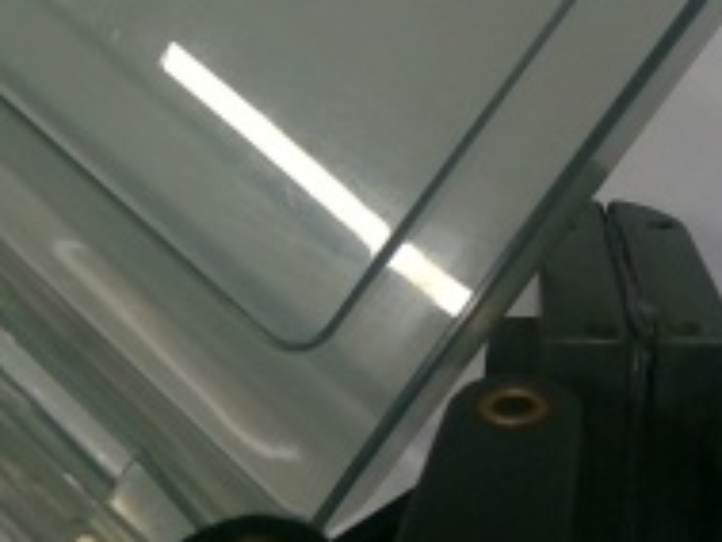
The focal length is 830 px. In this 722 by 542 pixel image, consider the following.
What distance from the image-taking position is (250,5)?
5.27 inches

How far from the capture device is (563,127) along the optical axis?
11.3 centimetres

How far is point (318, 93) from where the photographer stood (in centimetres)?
12.7

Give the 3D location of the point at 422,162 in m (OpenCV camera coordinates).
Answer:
(0.009, -0.016, 0.121)

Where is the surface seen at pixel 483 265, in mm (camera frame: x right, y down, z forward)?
(14, -1, 95)

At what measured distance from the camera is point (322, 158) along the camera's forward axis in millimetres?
125

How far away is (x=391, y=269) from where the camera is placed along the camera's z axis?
0.118 metres

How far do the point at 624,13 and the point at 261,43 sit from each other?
0.183 ft

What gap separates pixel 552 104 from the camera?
117 mm

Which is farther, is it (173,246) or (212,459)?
(173,246)

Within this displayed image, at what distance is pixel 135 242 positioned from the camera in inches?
5.11

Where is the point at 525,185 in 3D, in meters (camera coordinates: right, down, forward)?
(0.020, -0.010, 0.100)

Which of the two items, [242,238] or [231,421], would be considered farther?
[242,238]

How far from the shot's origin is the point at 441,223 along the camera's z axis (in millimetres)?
117

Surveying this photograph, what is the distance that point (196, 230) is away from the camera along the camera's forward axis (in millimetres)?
128

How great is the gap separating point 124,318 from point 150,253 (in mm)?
21

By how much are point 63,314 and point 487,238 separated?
0.164 feet

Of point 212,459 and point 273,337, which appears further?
point 273,337

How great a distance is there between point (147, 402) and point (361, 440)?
2.5cm

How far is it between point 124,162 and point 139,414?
0.153ft
